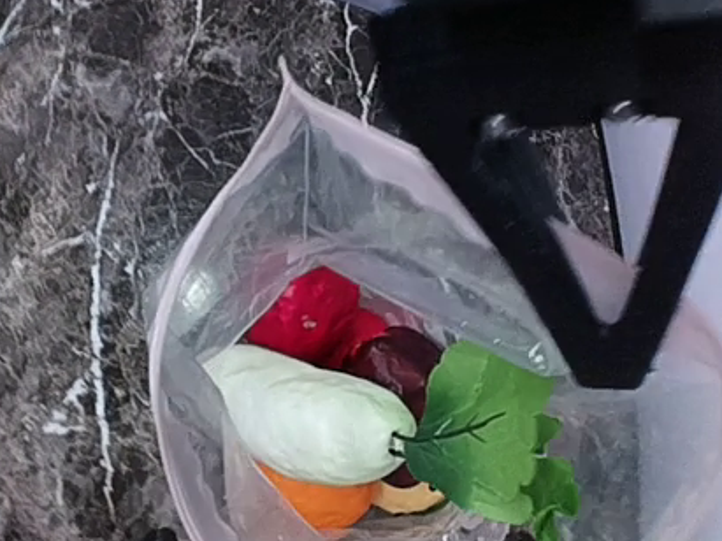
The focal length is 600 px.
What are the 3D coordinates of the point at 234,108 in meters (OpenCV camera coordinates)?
(-0.108, -0.140, 0.497)

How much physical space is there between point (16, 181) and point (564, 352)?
407 mm

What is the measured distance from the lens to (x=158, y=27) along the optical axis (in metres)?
0.495

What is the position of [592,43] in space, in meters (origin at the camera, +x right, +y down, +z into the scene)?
(0.035, -0.033, 0.081)

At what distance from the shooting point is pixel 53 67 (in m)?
0.436

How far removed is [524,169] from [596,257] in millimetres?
23

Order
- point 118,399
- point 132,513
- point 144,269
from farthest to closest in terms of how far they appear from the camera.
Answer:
point 144,269 → point 118,399 → point 132,513

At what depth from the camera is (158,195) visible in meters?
0.436

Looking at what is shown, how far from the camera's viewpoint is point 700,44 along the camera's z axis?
7.3 centimetres

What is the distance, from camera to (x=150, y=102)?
0.463 meters

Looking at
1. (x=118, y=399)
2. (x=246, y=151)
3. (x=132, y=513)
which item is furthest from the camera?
(x=246, y=151)

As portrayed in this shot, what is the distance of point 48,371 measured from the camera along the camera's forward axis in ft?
1.164

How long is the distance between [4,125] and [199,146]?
160mm

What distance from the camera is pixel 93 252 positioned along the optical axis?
0.399 metres

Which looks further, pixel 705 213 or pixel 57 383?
pixel 57 383

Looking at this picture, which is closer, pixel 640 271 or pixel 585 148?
pixel 640 271

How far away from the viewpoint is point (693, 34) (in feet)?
0.238

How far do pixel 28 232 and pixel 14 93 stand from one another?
4.96 inches

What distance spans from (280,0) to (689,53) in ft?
1.871

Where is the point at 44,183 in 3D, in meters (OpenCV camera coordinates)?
(-0.233, -0.064, 0.399)

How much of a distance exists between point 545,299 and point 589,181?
1.982ft

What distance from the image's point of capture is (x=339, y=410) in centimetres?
24.2
